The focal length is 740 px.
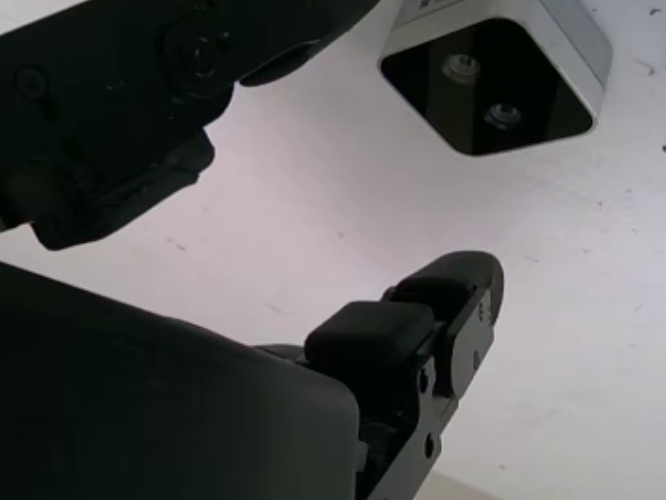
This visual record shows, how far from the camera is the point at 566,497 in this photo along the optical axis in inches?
18.81

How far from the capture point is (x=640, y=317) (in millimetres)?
277

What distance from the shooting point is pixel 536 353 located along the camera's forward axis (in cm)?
33.4

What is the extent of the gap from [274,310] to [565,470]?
195 millimetres

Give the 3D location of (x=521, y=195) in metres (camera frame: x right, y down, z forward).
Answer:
(0.060, -0.018, 0.241)

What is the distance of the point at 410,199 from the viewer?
26.7 cm

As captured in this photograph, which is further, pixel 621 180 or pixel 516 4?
pixel 621 180

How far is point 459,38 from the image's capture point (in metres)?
0.163

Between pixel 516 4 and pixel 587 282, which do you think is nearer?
pixel 516 4

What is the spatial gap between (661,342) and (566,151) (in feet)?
0.365

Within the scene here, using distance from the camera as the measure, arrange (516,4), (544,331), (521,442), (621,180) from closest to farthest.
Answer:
(516,4) → (621,180) → (544,331) → (521,442)

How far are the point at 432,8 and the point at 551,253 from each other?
12.2 cm

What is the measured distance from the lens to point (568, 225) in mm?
246

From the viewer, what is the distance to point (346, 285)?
346 millimetres

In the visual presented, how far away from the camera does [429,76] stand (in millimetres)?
177

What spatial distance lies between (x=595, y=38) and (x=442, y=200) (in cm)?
9.6

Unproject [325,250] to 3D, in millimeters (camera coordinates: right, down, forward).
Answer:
(-4, 0, 324)

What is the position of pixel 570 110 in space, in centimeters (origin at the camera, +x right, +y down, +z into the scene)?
(5.5, -3.2, 17.1)

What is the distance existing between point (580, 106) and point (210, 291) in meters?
0.279

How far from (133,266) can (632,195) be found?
0.289 meters

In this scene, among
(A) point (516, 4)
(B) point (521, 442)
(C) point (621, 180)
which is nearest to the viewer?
(A) point (516, 4)

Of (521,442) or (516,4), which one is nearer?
(516,4)

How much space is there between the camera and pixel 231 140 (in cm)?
27.8
